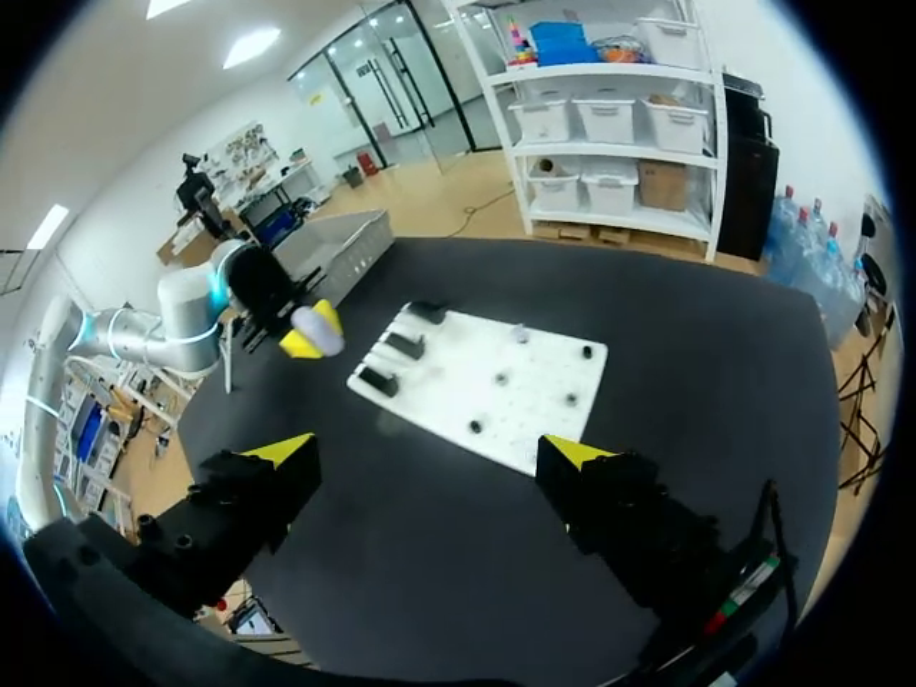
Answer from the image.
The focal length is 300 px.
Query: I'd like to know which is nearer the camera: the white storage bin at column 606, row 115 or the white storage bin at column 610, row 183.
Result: white storage bin at column 606, row 115
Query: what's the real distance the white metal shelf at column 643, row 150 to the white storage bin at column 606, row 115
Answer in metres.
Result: 0.238
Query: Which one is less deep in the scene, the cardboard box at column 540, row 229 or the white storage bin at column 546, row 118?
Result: white storage bin
